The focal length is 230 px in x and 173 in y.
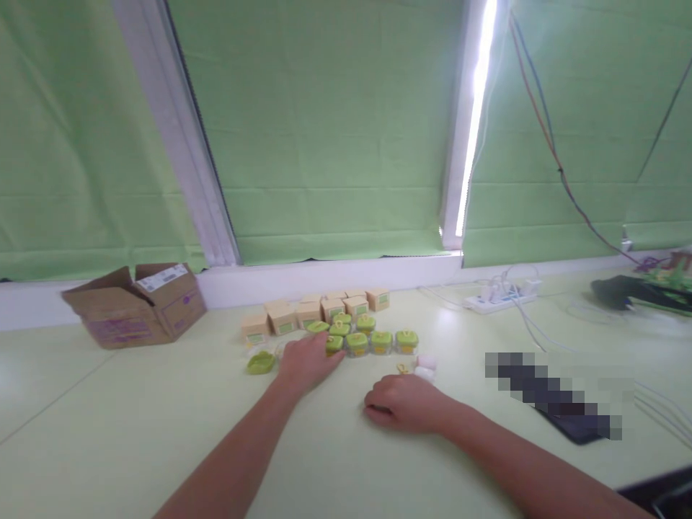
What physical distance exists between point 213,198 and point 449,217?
74.9 cm

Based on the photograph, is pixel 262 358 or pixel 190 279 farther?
pixel 190 279

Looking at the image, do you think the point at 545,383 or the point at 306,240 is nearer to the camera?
the point at 545,383

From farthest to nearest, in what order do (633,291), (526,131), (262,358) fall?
(526,131) → (633,291) → (262,358)

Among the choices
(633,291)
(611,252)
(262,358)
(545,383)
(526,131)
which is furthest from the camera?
(611,252)

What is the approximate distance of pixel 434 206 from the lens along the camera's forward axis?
2.661ft

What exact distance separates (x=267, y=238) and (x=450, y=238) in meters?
0.632

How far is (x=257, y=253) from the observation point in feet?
2.552

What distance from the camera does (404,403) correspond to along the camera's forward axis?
288 millimetres

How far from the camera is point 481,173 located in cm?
68.6

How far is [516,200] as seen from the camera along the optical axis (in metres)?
0.721

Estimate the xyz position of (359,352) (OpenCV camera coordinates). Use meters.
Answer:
(0.029, 0.249, 0.466)

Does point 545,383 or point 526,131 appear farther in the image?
point 526,131

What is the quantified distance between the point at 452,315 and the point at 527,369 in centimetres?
24.3

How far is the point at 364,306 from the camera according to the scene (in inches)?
23.15

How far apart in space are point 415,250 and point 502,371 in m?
0.533

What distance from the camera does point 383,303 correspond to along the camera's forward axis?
65.3 cm

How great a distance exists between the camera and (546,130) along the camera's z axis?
2.168ft

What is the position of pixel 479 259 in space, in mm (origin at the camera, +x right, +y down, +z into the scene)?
(460, 1, 768)

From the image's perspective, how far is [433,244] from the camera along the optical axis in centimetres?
83.3

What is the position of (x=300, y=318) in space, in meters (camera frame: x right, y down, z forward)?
(-0.109, 0.193, 0.582)

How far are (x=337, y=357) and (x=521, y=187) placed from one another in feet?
2.783

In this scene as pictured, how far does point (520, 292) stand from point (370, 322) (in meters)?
0.460
